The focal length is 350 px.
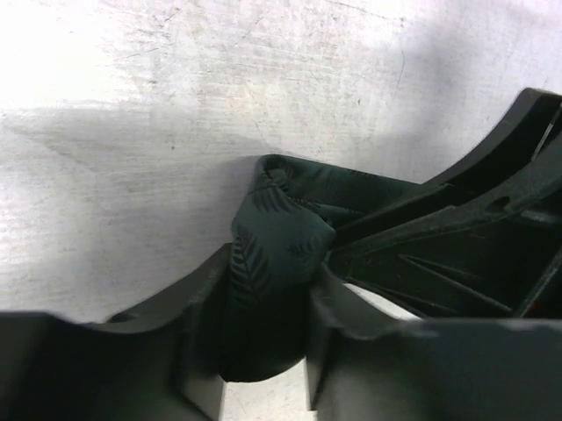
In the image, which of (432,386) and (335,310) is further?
(335,310)

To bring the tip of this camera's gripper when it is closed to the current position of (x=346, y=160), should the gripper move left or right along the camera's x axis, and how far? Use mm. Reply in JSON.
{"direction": "right", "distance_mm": 43}

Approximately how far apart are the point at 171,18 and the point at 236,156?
6.1 centimetres

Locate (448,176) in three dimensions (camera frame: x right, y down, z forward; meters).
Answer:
(0.083, -0.019, 0.170)

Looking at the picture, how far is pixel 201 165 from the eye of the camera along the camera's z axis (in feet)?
0.51

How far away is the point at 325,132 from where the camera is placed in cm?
18.5

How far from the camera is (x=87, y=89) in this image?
0.12 m

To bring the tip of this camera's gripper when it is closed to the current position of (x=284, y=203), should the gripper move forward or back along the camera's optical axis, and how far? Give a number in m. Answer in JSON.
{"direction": "back", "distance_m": 0.028}

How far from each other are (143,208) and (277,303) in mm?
70

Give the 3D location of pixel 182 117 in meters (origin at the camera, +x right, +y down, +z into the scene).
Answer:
(-0.041, -0.041, 0.145)

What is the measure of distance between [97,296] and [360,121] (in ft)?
0.52

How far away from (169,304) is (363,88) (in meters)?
0.16

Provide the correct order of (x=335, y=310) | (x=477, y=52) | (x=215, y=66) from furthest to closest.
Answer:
(x=477, y=52), (x=215, y=66), (x=335, y=310)

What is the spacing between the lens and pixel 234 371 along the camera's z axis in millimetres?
122

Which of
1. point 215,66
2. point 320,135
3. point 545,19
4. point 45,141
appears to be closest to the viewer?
point 45,141

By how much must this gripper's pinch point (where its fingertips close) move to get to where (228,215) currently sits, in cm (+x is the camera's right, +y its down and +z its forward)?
(-1.9, -1.7, 1.7)

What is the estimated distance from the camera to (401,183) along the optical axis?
0.699 ft

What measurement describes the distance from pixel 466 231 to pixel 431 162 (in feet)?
0.36

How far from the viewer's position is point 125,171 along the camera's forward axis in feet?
0.45

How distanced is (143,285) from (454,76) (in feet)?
0.75

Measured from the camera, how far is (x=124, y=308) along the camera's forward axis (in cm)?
15.0

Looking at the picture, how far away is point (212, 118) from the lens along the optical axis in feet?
0.50

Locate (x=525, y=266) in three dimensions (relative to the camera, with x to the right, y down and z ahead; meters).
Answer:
(0.094, 0.020, 0.131)

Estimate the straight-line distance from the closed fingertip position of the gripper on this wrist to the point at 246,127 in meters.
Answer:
0.06

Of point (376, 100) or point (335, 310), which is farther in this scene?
point (376, 100)

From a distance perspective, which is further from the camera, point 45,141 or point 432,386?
point 45,141

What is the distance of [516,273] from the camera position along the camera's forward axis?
0.439 ft
